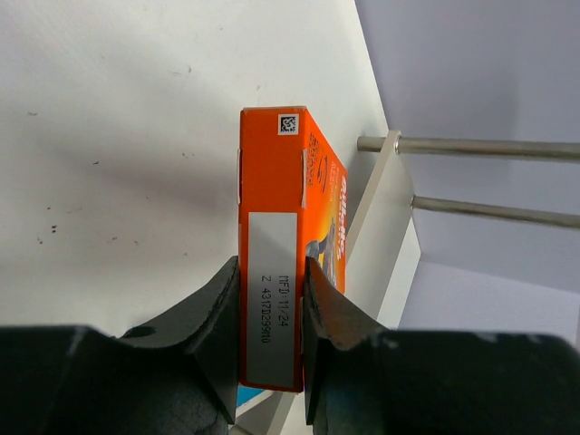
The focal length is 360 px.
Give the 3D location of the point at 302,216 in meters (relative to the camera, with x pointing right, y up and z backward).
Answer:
(0.005, 0.002, -0.119)

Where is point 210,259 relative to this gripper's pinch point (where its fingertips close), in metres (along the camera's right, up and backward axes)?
(-0.071, -0.020, -0.201)

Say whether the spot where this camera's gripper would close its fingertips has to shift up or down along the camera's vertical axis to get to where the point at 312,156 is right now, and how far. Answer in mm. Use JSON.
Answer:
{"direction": "up", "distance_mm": 41}

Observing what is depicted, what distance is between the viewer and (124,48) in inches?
9.76

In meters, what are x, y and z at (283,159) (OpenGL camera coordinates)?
(-0.002, 0.021, -0.120)

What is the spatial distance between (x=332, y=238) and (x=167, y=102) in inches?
6.96

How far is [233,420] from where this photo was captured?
10.3cm

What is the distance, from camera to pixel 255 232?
12.2 centimetres

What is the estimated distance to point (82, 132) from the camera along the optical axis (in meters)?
0.23

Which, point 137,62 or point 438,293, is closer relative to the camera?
point 137,62

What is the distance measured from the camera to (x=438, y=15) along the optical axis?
47.7 centimetres

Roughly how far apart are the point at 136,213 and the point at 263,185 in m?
0.19

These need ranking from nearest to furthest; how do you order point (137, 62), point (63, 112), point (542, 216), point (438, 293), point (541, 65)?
point (63, 112) → point (137, 62) → point (541, 65) → point (542, 216) → point (438, 293)

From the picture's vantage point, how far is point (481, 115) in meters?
0.58

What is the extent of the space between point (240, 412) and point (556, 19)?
0.58 meters

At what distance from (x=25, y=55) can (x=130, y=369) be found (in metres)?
0.23

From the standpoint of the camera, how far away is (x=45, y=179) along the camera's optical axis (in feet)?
0.72

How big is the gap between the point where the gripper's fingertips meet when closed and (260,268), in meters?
0.03

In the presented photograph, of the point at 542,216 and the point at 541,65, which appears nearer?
the point at 541,65

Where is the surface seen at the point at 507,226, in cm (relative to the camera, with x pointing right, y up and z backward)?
(49.0, -1.0, -79.1)

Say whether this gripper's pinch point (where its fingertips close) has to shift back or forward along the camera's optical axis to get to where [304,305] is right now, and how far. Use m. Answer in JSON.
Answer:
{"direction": "back", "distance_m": 0.036}

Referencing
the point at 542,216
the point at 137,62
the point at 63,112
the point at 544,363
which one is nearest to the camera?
the point at 544,363

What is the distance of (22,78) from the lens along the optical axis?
7.97 inches

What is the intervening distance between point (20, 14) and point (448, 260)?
3.555 feet

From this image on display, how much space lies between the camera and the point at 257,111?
12.0 centimetres

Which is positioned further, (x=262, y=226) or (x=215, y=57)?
(x=215, y=57)

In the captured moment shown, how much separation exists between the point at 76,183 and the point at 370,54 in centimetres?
50.1
